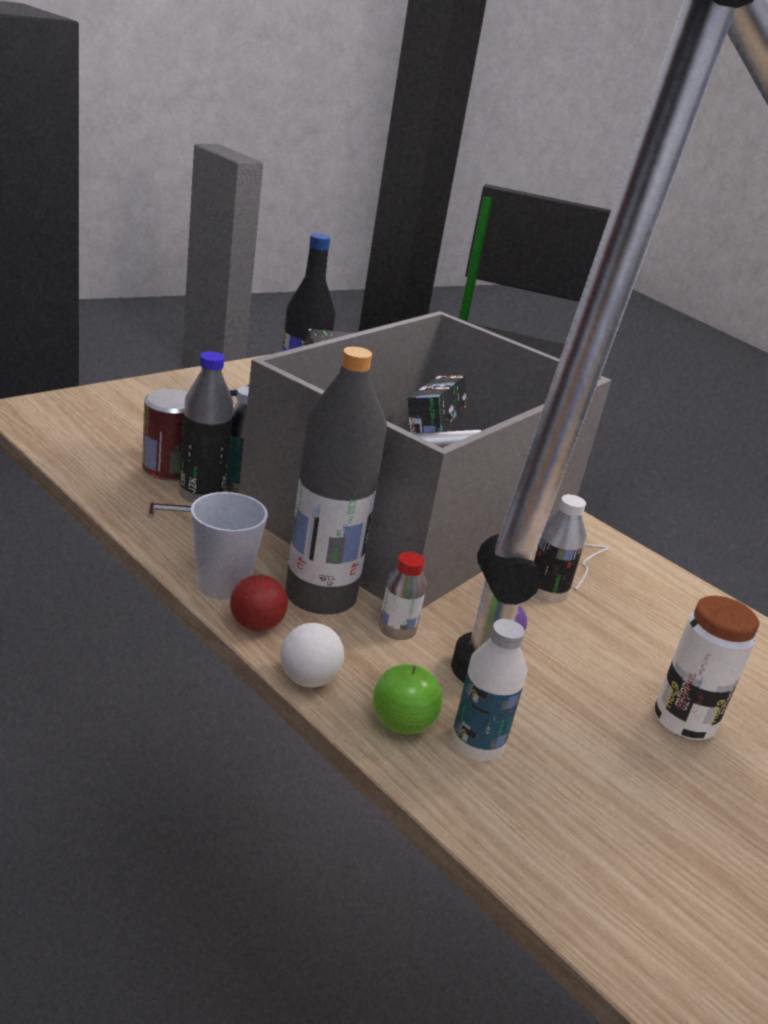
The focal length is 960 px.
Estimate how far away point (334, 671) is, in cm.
99.3
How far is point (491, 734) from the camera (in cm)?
94.4
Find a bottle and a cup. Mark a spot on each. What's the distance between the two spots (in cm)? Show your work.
Bottle: pixel (560, 550), depth ≈ 119.1 cm
Cup: pixel (225, 547), depth ≈ 107.7 cm
Difference in the image plane ≈ 39.5 cm
Depth difference = 119.1 - 107.7 = 11.4 cm
Straight-line distance = √(difference in the image plane² + depth difference²) = √(39.5² + 11.4²) = 41.1 cm
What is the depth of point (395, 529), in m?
1.126
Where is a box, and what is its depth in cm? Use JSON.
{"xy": [437, 404], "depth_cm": 120.3}
